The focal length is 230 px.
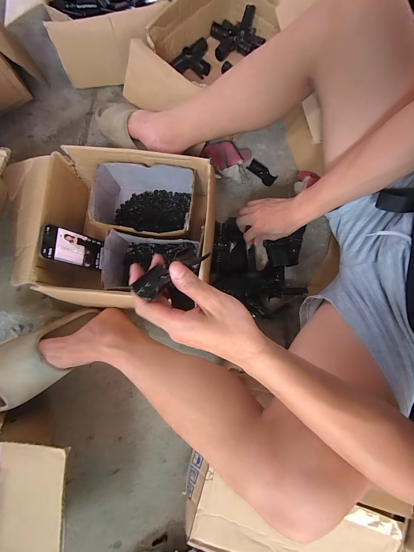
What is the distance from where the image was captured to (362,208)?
42.9cm

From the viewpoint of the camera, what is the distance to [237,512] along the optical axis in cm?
37.2

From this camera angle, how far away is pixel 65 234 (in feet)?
1.544

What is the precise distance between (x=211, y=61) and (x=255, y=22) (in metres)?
0.156

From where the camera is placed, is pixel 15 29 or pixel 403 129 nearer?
pixel 403 129

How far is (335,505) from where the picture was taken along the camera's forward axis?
0.245 meters

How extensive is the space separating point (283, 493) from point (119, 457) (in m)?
0.382

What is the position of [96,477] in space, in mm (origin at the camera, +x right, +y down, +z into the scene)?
(-229, 418, 480)

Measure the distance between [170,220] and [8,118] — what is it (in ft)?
1.818

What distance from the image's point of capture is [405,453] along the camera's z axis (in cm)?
22.6

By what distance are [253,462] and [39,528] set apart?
328mm

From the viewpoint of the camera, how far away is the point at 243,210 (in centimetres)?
49.9

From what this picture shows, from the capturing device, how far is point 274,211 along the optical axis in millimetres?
457

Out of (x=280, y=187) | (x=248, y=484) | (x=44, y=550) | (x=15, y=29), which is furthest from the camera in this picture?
(x=15, y=29)

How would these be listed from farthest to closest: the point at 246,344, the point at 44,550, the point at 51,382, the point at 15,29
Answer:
the point at 15,29, the point at 51,382, the point at 44,550, the point at 246,344

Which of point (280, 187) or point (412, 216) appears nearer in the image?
point (412, 216)

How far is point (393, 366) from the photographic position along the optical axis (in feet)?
1.122

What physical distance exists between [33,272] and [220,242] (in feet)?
1.289

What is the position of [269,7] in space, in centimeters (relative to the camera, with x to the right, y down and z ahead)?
(16.4, -70.9, 61.1)

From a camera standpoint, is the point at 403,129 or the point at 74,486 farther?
the point at 74,486

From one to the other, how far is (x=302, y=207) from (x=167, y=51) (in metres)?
0.592

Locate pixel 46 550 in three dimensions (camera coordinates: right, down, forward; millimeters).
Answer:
(-224, 383, 323)

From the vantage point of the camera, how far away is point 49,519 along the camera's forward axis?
33.0 centimetres
